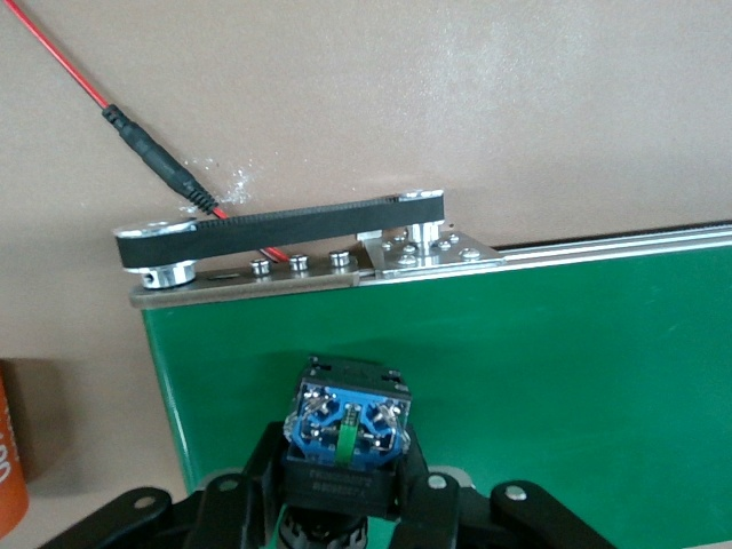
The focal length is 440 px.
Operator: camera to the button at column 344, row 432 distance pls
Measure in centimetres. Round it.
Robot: around 13 cm
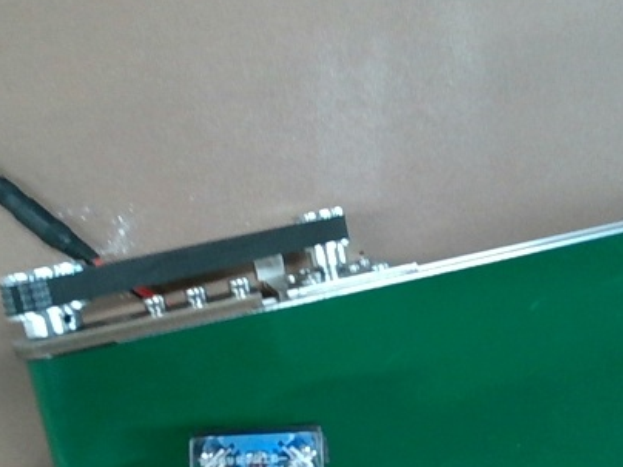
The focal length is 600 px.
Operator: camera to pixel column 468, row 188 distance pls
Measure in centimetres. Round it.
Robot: around 28 cm
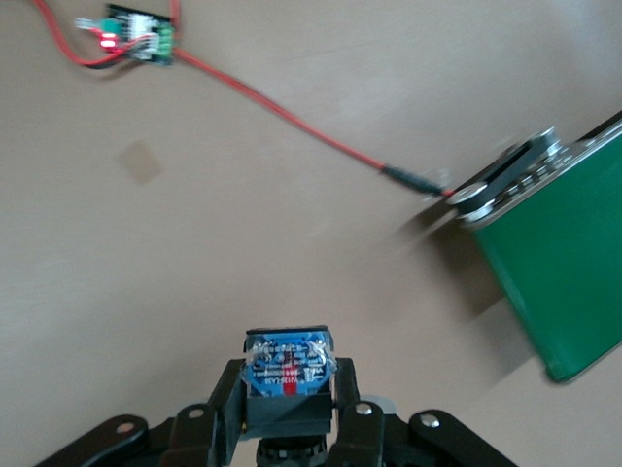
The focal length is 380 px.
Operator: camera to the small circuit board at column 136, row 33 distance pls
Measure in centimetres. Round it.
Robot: around 28 cm
